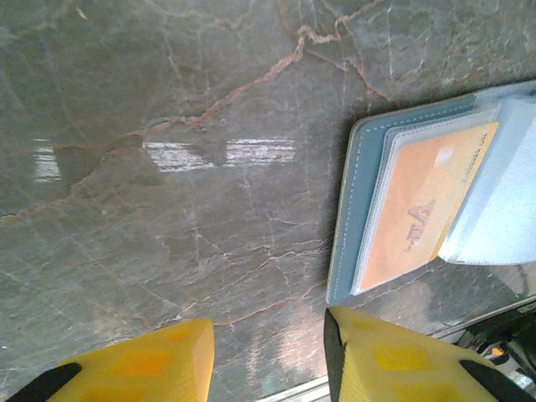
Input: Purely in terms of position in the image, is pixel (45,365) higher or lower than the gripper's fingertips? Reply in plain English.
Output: In the image, pixel (45,365) appears lower than the gripper's fingertips.
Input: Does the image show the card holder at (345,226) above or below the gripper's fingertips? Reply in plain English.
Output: In the image, the card holder at (345,226) is above the gripper's fingertips.
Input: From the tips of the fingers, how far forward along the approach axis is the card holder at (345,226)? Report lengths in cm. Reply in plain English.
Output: Only counting the approach direction, the card holder at (345,226) is forward of the fingertip plane by 5 cm.
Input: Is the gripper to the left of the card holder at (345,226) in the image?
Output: yes
